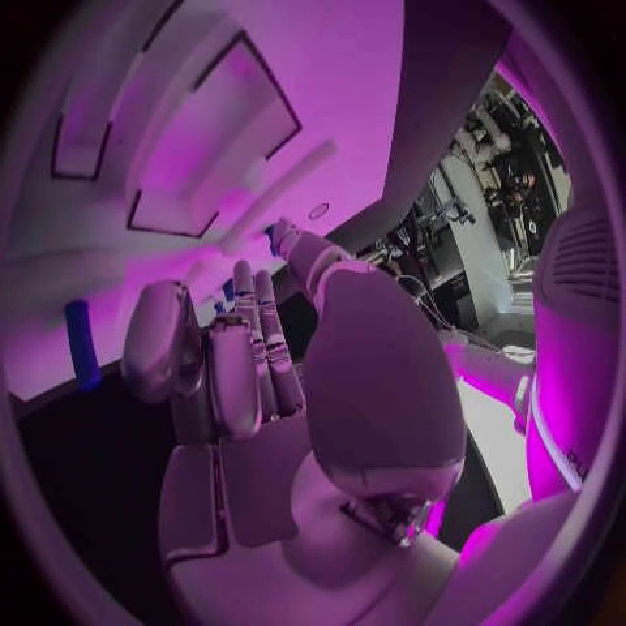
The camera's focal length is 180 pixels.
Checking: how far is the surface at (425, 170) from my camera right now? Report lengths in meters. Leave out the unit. 0.202
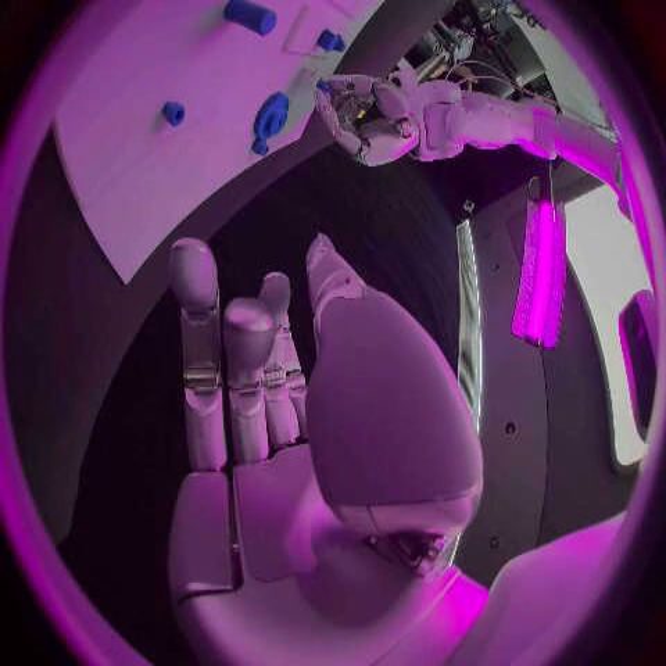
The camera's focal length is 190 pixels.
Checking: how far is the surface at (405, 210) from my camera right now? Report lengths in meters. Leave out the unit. 1.442
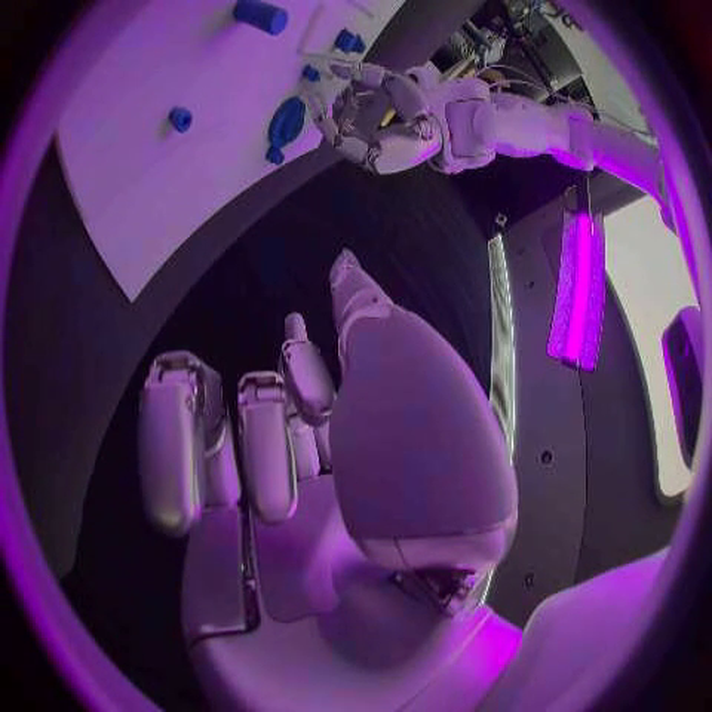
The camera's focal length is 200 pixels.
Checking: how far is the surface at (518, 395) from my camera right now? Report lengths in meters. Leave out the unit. 1.415
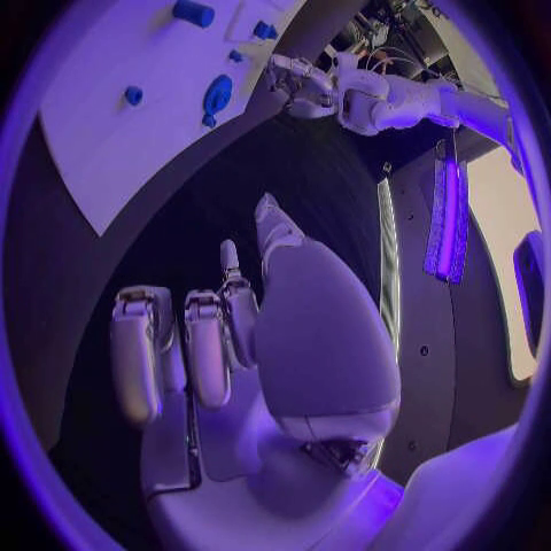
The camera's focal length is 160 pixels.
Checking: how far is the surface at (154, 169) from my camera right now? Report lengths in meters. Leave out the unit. 0.181
